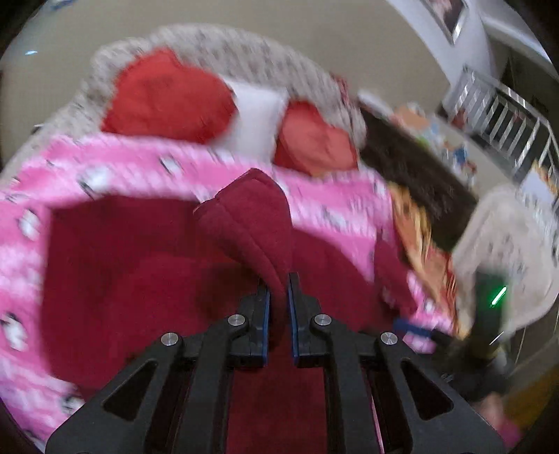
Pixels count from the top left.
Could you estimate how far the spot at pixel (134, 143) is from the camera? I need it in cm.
I'd estimate 30.0 cm.

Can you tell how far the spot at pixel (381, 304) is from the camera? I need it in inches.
About 11.9 in.

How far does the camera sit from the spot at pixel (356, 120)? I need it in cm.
Somewhere near 97.8 cm.

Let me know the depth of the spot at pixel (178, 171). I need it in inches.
11.7 in or so.

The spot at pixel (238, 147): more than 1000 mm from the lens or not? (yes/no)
No

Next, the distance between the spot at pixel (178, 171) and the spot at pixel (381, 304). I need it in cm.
They're about 38.2 cm apart.

